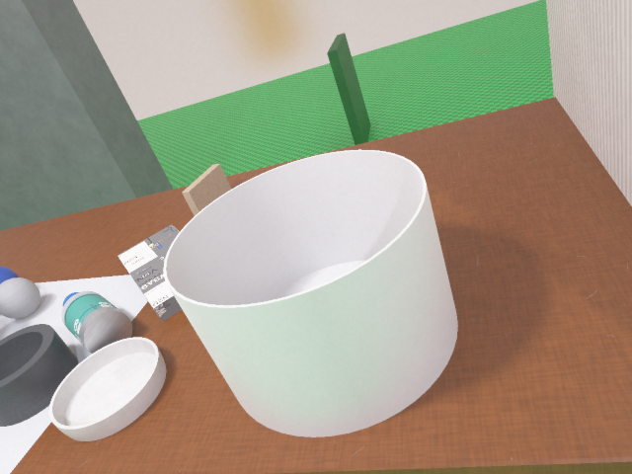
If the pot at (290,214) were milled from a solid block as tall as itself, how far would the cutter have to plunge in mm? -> 130 mm
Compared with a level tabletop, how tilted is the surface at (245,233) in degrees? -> 90°
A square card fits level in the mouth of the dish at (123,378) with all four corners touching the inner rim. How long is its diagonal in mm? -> 106 mm
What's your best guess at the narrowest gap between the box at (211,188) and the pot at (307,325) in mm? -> 280 mm
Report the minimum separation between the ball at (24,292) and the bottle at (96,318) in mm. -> 98 mm
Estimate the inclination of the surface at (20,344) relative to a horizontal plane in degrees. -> 90°
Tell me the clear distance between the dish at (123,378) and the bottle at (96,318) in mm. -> 5 mm
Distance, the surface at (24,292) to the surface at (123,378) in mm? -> 271 mm
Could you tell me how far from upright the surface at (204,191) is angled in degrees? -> 0°
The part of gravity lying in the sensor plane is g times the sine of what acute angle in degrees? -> 60°
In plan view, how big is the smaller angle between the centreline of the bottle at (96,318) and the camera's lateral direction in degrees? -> 46°
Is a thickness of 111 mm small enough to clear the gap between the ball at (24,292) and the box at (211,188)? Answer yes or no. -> Yes
